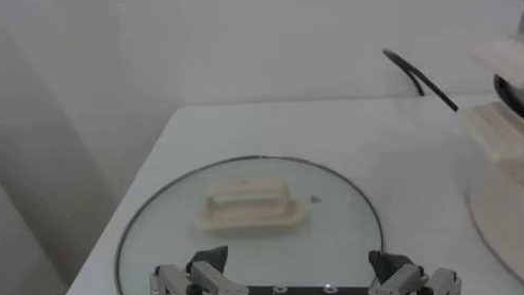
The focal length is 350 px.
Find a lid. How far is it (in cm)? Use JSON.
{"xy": [273, 207], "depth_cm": 36.1}
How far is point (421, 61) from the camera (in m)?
0.607
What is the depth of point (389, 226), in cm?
38.8
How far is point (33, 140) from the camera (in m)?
0.689
